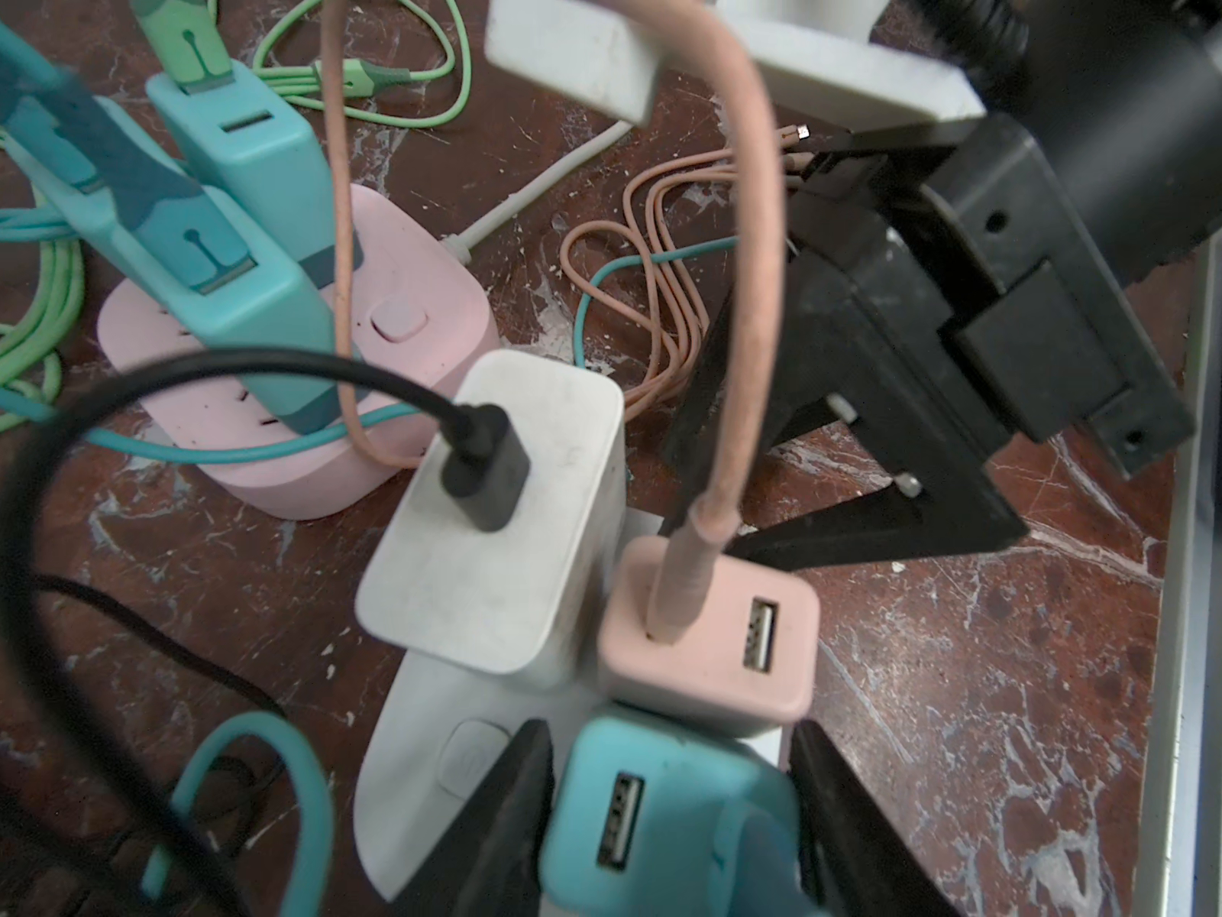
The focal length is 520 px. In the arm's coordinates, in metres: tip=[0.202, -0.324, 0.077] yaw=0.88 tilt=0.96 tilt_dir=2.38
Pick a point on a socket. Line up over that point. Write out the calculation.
Socket: pixel (434, 738)
Going straight down, the gripper lands at: (644, 753)
Offset right in the picture: about -0.050 m
Offset up in the picture: about 0.003 m
Picture right, in the arm's axes = (cos(yaw), sin(yaw)) = (cos(0.88), sin(0.88)) = (0.637, 0.771)
Picture up, in the arm's axes = (-sin(yaw), cos(yaw)) = (-0.771, 0.637)
Move = offset right * picture right + offset up * picture up = -0.050 * (0.637, 0.771) + 0.003 * (-0.771, 0.637) = (-0.034, -0.037) m
New position = tip + move = (0.202, -0.324) + (-0.034, -0.037) = (0.168, -0.361) m
Length of the move = sqrt((-0.034)^2 + (-0.037)^2) = 0.050 m
Lined up before moving (within 0.02 m)? 0.050 >= 0.02, so no
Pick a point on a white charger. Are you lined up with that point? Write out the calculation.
White charger: pixel (479, 594)
Going straight down, the gripper lands at: (644, 753)
Offset right in the picture: about -0.033 m
Offset up in the picture: about 0.022 m
Picture right, in the arm's axes = (cos(yaw), sin(yaw)) = (cos(0.88), sin(0.88)) = (0.637, 0.771)
Picture up, in the arm's axes = (-sin(yaw), cos(yaw)) = (-0.771, 0.637)
Move = offset right * picture right + offset up * picture up = -0.033 * (0.637, 0.771) + 0.022 * (-0.771, 0.637) = (-0.038, -0.011) m
New position = tip + move = (0.202, -0.324) + (-0.038, -0.011) = (0.164, -0.335) m
Length of the move = sqrt((-0.038)^2 + (-0.011)^2) = 0.040 m
Lined up (within 0.02 m)? 0.040 >= 0.02, so no
